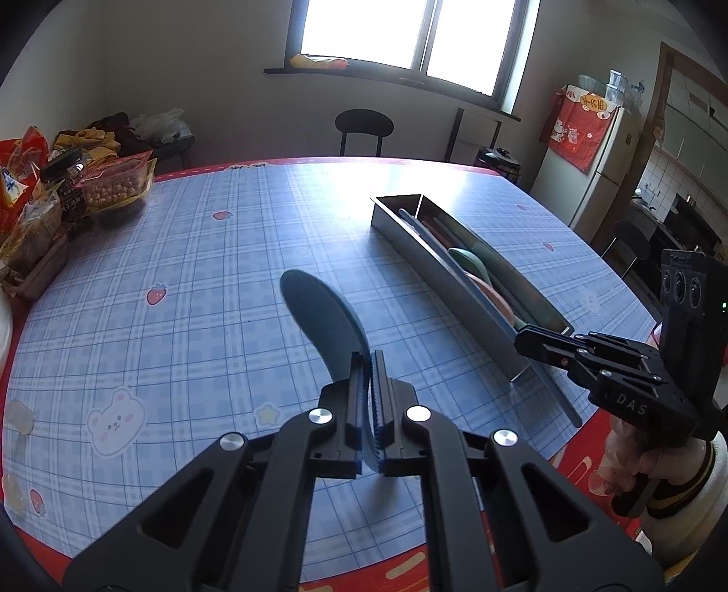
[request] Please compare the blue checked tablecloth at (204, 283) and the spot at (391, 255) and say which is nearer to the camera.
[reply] The blue checked tablecloth at (204, 283).
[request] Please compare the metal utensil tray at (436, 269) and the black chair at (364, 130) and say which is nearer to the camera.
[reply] The metal utensil tray.
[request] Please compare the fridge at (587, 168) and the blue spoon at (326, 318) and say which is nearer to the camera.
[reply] The blue spoon.
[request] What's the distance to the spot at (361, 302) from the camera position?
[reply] Around 27.5 cm.
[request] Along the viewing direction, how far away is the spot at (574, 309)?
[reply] Around 32.6 cm.
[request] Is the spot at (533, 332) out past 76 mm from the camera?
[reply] Yes.
